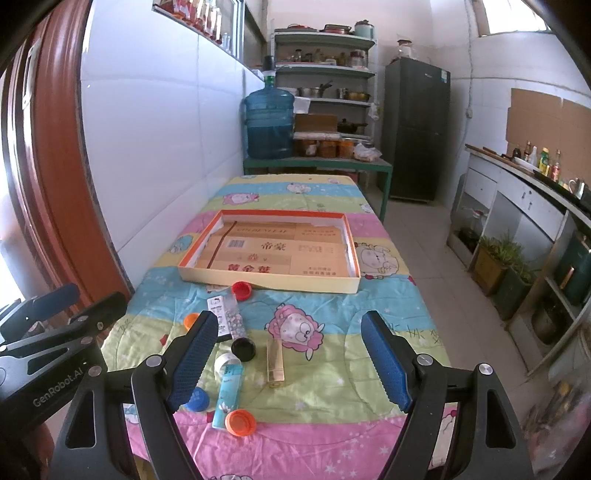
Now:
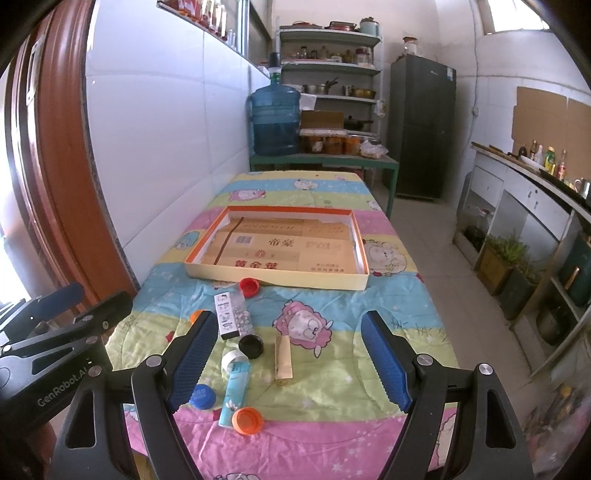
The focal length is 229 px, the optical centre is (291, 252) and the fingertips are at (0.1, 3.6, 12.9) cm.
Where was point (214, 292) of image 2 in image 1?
[207, 295]
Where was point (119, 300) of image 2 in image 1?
[114, 301]
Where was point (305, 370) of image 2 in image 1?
[297, 373]
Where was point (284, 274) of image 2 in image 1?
[276, 278]
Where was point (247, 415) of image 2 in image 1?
[240, 417]
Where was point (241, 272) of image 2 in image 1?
[233, 276]
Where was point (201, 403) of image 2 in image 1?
[195, 406]
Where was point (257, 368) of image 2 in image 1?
[250, 371]
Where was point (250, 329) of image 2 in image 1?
[243, 332]
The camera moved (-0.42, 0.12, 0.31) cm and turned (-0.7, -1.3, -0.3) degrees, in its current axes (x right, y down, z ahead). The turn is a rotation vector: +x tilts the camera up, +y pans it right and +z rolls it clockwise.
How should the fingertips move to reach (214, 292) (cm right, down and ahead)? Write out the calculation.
Same point in image 1: (207, 295)
Lens distortion: small
With the camera's turn undone = (207, 295) rotated by (0.7, 1.3, 0.3) degrees = (213, 291)
Disparity in x = 213 - 214 = -1 px, too small to triangulate
Estimated depth ~ 33.6 cm
Right of the camera ~ -11.9 cm
Down from the camera ~ 6.1 cm
From the fingertips = (right, down, depth) - fingertips = (-11.9, 6.1, 33.6) - (0.1, 3.6, 12.9) = (-12.0, 2.5, 20.7) cm
If I closed now, would that point be between the fingertips? no
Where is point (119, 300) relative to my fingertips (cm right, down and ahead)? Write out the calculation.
Same point in image 1: (114, 301)
Lens distortion: too large to triangulate
Estimated depth ~ 11.9 cm
Right of the camera ~ -11.5 cm
Down from the camera ~ 3.2 cm
From the fingertips = (right, down, depth) - fingertips = (-11.5, 3.2, 11.9) - (0.1, 3.6, 12.9) = (-11.6, -0.4, -1.0) cm
If I closed now, would that point be between the fingertips? no
